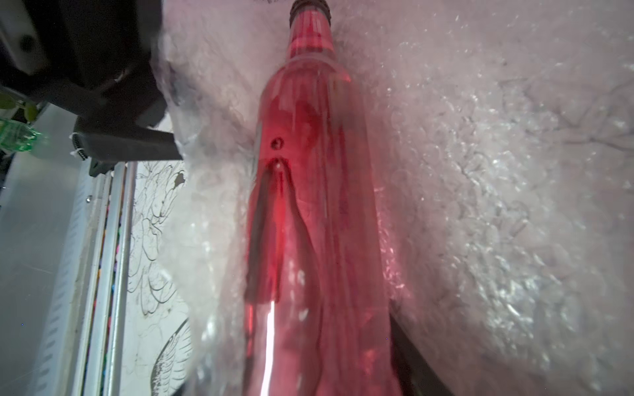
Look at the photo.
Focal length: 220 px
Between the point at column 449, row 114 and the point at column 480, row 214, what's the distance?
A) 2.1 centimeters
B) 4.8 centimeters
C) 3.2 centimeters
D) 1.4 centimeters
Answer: B)
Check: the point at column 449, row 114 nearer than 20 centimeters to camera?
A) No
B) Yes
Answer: B)
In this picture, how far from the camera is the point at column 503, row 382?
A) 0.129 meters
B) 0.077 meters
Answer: B)
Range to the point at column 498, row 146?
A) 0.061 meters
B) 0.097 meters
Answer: B)
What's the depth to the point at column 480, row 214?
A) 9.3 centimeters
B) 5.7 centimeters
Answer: A)
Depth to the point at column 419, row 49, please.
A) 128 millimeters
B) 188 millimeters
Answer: A)
